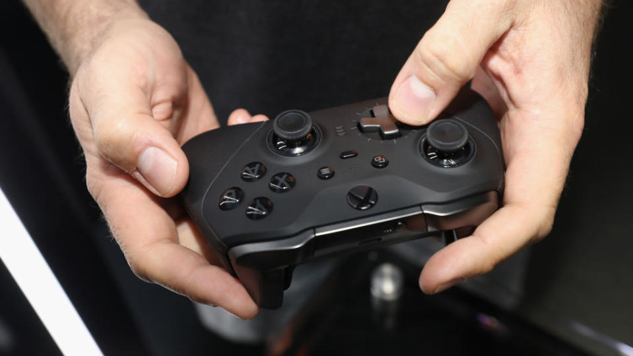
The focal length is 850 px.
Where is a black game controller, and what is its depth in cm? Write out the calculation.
Location: (339, 184)
Edge pixels: (189, 213), (500, 155)
Span in the image = √((500 - 189)² + (213 - 155)²) = 316 px
Physical span ≈ 14.9 cm
Depth = focal length · physical span / span in the image = 850 · 14.9 / 316 = 40.1 cm
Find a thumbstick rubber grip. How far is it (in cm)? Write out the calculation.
Location: (447, 135)
Edge pixels: (426, 133), (467, 138)
Span in the image = √((467 - 426)² + (138 - 133)²) = 41 px
Physical span ≈ 1.9 cm
Depth = focal length · physical span / span in the image = 850 · 1.9 / 41 = 39.4 cm
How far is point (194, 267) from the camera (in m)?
0.395
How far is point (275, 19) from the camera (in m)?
0.520
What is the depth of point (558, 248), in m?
0.564
